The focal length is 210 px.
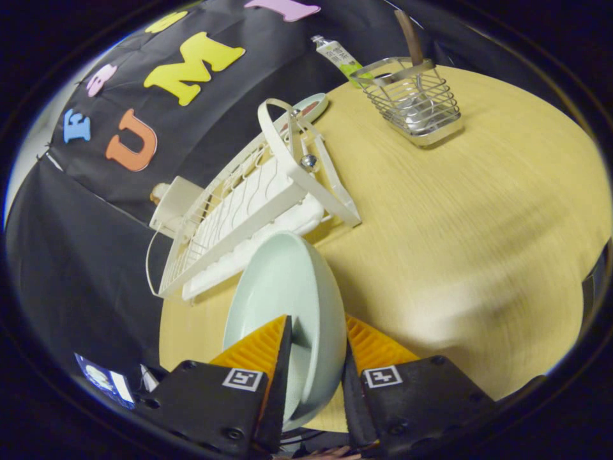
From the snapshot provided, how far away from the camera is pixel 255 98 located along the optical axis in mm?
580

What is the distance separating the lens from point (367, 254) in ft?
0.542

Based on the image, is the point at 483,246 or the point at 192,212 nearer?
the point at 483,246

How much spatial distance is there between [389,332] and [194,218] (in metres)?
0.525

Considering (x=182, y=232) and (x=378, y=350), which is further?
(x=182, y=232)

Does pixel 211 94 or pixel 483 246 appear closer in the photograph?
pixel 483 246

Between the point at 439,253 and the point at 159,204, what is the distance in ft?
2.147

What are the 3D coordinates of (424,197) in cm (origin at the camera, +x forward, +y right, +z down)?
(15.6, 10.3, -3.3)

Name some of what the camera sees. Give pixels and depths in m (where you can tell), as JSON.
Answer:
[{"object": "basket", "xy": [416, 101]}, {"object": "spoon", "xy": [407, 38]}, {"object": "bare table", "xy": [470, 243], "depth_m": 0.107}, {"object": "pale plate", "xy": [286, 300]}, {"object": "dish rack", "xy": [255, 198]}]

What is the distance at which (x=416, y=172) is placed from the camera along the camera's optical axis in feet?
0.577

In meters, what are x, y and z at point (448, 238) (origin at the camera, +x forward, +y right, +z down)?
(0.122, 0.102, 0.006)

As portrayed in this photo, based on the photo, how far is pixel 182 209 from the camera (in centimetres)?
54.9

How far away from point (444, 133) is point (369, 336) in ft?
0.711

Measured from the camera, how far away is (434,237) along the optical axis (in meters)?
0.131

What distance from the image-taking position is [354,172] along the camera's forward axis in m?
0.239

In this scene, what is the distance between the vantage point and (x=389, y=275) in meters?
0.140

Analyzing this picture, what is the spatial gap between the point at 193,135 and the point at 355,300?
0.865m

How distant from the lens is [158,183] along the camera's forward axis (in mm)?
773
